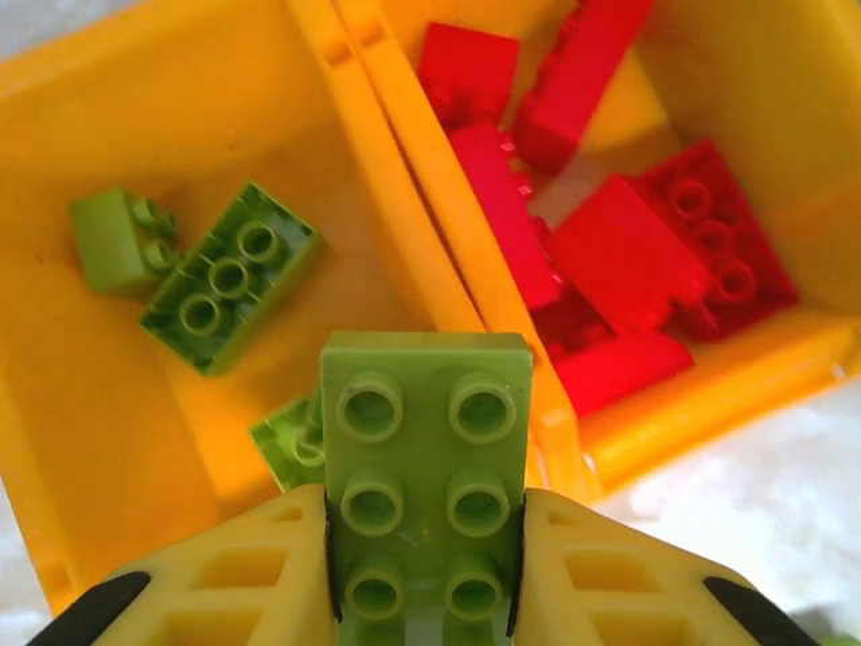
1. longest dimension the lime green lego near column 222, row 292
In m, please.
0.062m.
2. Across, is the small red studded plastic brick near column 614, row 248 bigger than 0.03m?
Yep.
3. Not the pixel distance, the real one: how far is the lime green lego near column 222, row 292 from the small red studded plastic brick near column 614, row 248 (m)?
0.129m.
4. Let's figure out how wide the lime green lego near column 222, row 292 is. In m, please.
0.034m.
5. The small red studded plastic brick near column 614, row 248 — depth (m)?
0.160m.
